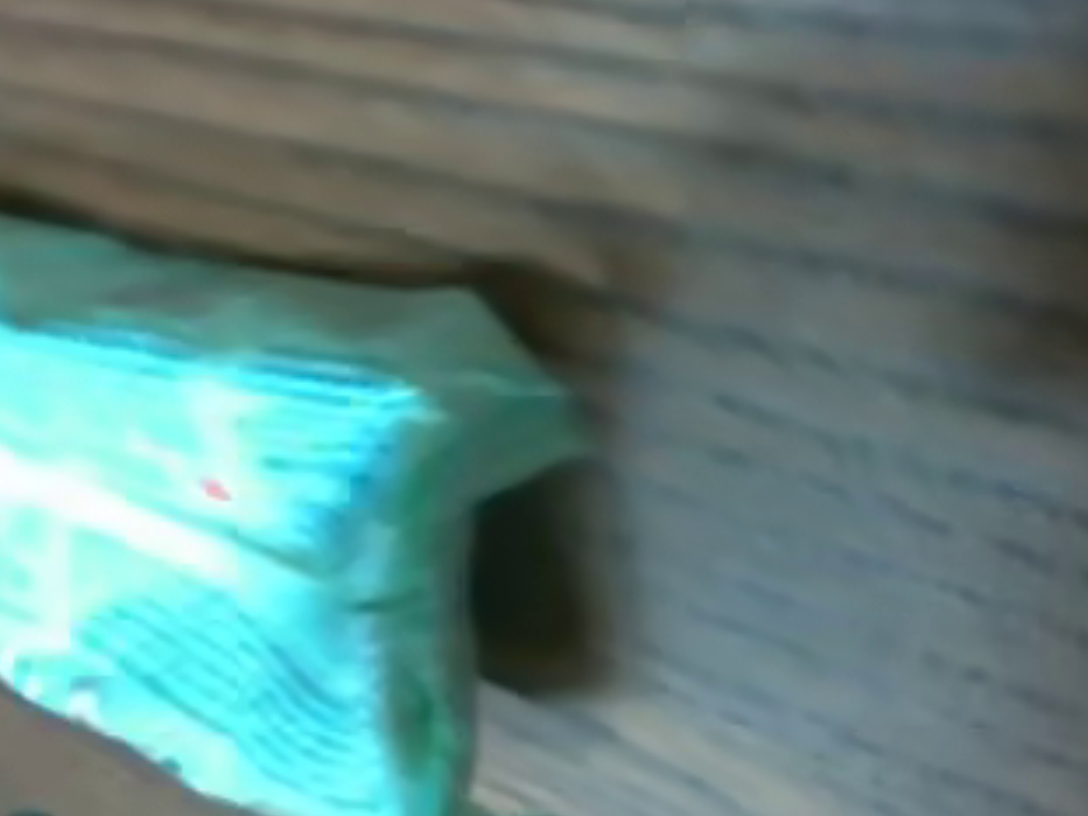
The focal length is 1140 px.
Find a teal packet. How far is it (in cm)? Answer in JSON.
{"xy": [183, 593], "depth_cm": 13.9}
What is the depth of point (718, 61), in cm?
10.9
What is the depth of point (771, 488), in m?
0.13
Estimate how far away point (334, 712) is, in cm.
13.3
